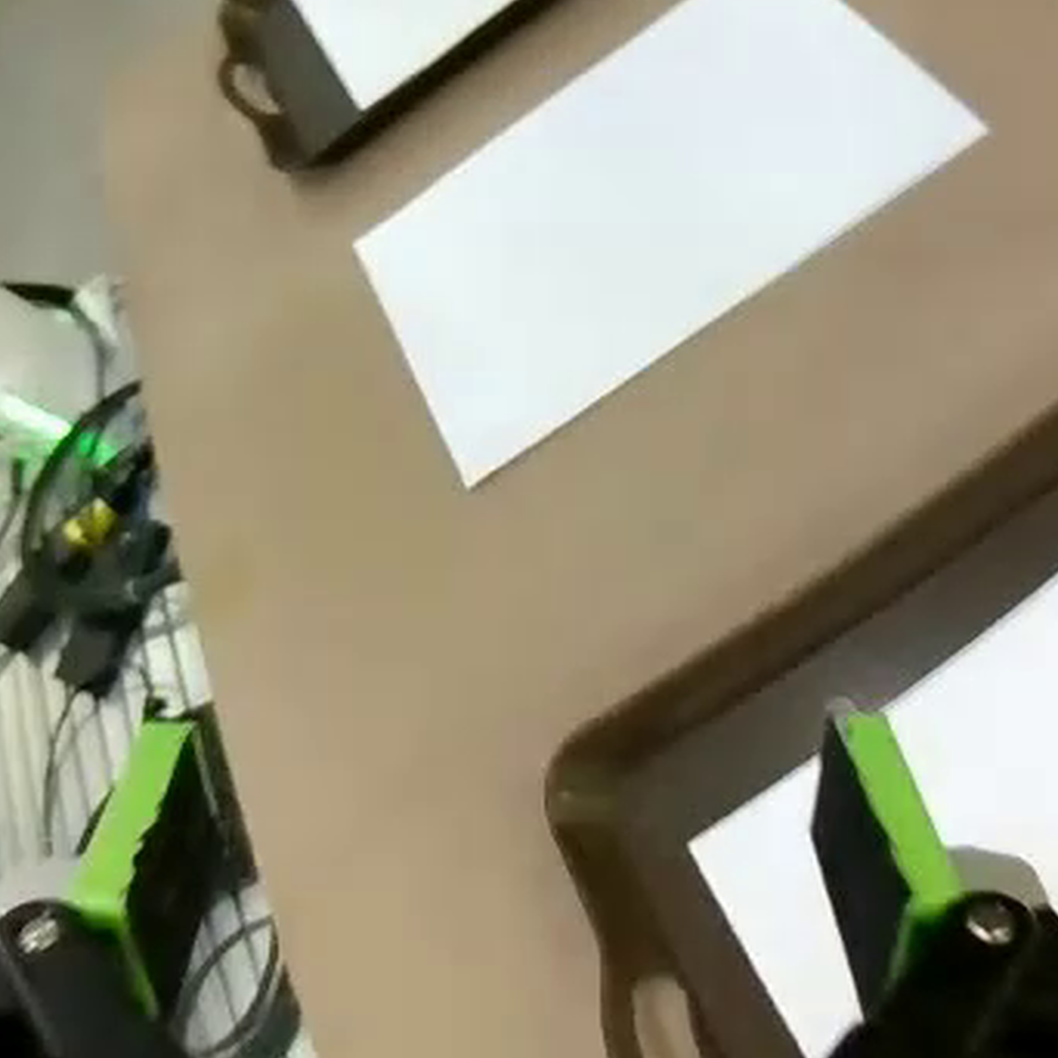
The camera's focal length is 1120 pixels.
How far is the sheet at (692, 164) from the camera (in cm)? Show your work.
Physical size ≈ 31.8 cm
Edges: (408, 360), (879, 36)
Apparent size = √((879 − 408)² + (360 − 36)²) = 572 px
Depth = focal length × physical size ÷ apparent size = 1120 × 31.8 ÷ 572 = 62.3 cm
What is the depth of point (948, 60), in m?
0.537
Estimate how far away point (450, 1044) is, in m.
0.424
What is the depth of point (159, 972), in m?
0.112
